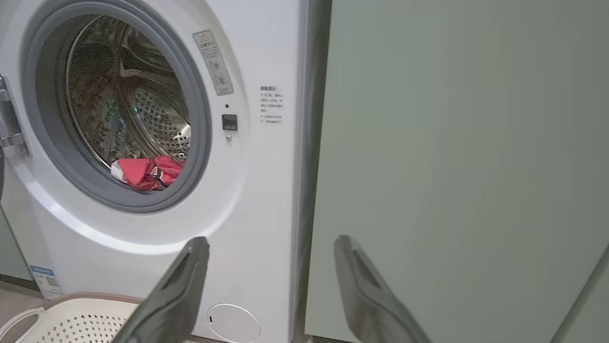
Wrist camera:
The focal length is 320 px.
the clothes @ (x=143, y=171) range from camera:
61 cm
estimated depth of pixel (x=50, y=65):
52 cm
spatial distance pixel (x=36, y=5) to pixel (x=580, y=17):
71 cm
camera proximity pixel (x=580, y=17) vs pixel (x=301, y=341):
Pixel (x=580, y=17)
pixel (x=36, y=5) or pixel (x=538, y=331) farther away:
Pixel (x=538, y=331)
pixel (x=38, y=181) depth:
57 cm
pixel (x=427, y=167) depth estimate:
46 cm
